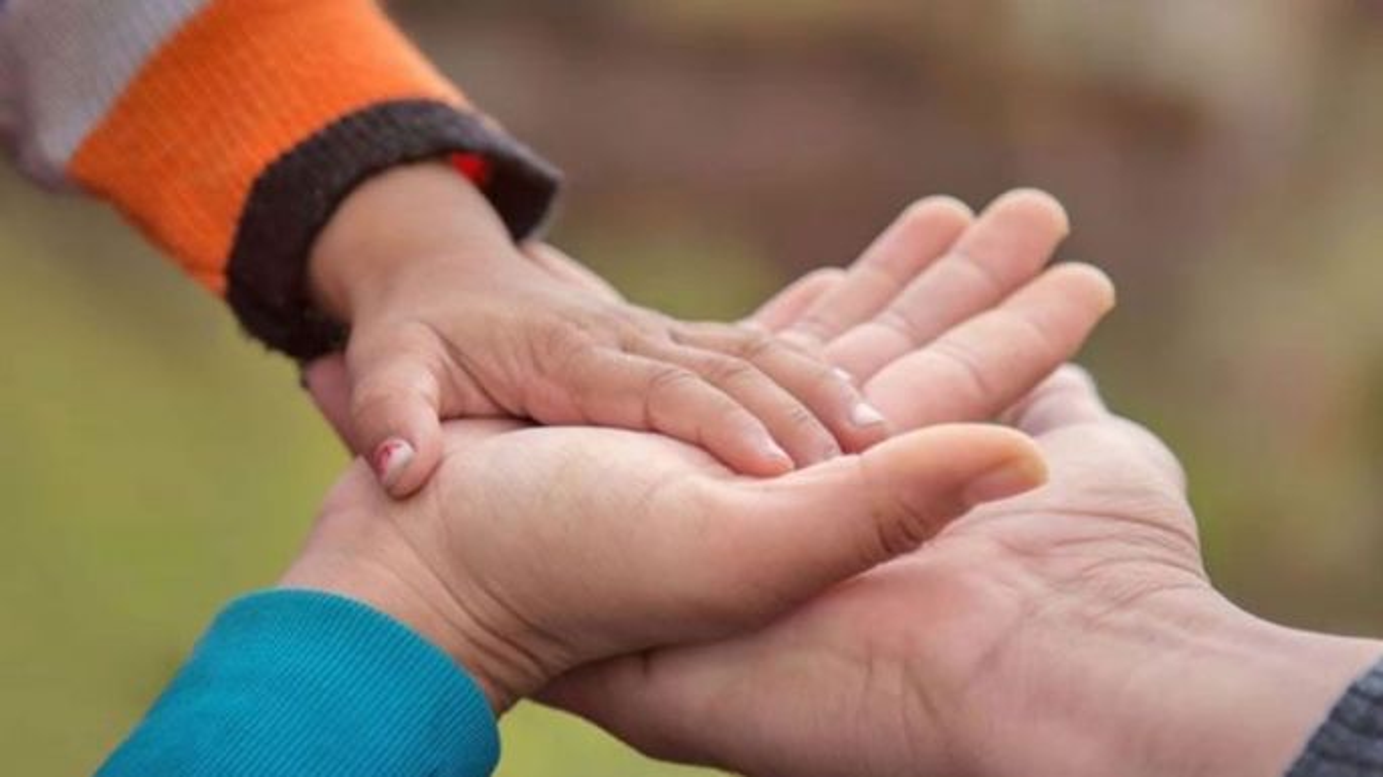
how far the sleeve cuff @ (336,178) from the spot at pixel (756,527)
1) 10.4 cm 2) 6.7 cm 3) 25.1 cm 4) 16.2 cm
4) 16.2 cm
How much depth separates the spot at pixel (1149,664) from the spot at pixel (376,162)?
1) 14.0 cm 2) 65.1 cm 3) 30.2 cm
1) 14.0 cm
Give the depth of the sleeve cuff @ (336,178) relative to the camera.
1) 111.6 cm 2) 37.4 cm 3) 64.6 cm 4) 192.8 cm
3) 64.6 cm
